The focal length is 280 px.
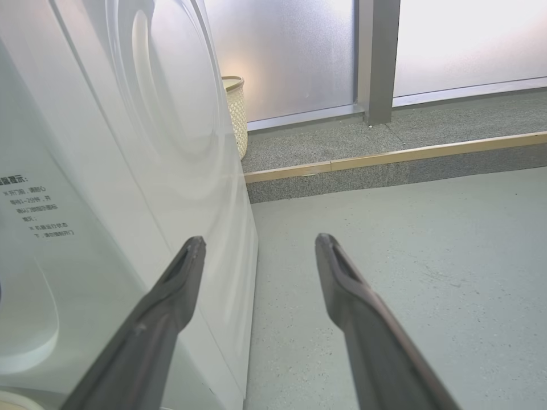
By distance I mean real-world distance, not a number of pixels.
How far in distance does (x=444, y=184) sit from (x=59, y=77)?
3.469 ft

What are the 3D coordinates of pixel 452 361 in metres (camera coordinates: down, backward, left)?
(0.282, -0.511, -0.322)

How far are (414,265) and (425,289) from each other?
7.1cm

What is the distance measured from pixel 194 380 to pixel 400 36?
4.018ft

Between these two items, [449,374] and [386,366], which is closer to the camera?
[386,366]

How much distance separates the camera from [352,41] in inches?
41.30

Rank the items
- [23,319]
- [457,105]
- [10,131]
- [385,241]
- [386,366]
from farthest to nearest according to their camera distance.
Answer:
[457,105] → [385,241] → [23,319] → [10,131] → [386,366]

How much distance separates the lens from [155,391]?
0.062 m

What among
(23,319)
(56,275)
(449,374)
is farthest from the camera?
(449,374)

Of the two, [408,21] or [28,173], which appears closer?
[28,173]

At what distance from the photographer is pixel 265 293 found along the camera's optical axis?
69.2 cm

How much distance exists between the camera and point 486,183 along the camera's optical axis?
3.034 ft

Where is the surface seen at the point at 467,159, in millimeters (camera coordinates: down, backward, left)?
(-149, -931, -629)

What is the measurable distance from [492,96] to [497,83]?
2.09 inches

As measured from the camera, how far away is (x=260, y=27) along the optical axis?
39.62 inches

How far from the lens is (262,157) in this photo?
1034 mm

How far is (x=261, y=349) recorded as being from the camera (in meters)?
0.575

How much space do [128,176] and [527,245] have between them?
0.895 metres

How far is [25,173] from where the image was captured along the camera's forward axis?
0.159 metres

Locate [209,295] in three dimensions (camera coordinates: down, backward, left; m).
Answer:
(0.122, -0.374, 0.087)

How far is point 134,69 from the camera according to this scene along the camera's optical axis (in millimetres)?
234

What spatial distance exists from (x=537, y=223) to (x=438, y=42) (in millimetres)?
722

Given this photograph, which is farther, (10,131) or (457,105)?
(457,105)
